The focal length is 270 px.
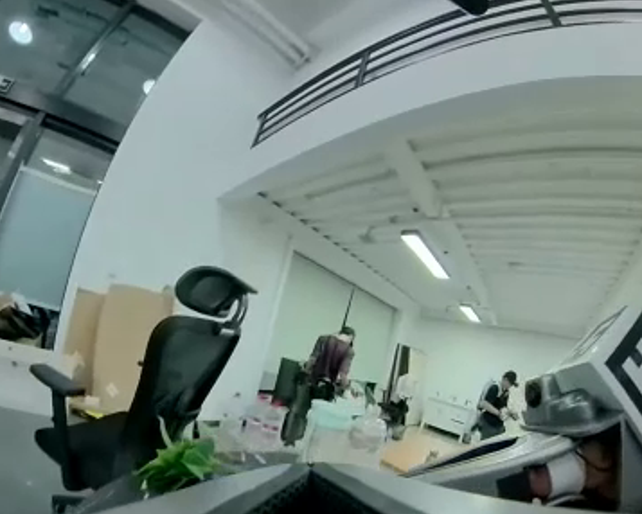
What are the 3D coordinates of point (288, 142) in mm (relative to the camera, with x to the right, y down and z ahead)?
(-270, -1003, 2395)

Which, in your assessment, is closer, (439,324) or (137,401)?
(137,401)

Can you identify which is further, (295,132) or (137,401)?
(295,132)

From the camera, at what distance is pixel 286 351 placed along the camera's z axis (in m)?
3.876

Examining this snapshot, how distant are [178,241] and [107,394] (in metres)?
1.729

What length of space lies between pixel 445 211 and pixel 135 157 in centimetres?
317.7

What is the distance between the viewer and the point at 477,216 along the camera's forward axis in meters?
2.715

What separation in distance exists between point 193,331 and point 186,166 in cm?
276.8

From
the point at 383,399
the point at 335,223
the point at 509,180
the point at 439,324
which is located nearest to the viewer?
the point at 509,180

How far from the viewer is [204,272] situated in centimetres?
78.9

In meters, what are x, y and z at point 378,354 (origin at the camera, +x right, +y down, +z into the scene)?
(1.309, 2.130, 5.684)

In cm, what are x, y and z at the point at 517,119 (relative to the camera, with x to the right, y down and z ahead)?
(126.9, -97.6, 160.1)

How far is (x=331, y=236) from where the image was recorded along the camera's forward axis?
428.1 centimetres

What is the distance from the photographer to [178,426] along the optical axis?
0.737 m

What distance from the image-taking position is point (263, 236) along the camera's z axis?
143.27 inches

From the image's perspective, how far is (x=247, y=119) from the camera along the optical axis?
3.530 meters

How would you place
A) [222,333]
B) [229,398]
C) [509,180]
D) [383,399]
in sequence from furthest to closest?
[383,399], [229,398], [509,180], [222,333]

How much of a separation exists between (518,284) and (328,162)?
3.514 meters

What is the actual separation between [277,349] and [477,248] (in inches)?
120.38

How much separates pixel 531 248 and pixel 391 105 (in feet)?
7.988

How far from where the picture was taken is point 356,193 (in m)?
3.026

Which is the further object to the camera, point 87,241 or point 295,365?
point 295,365

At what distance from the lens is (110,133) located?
2.546 m
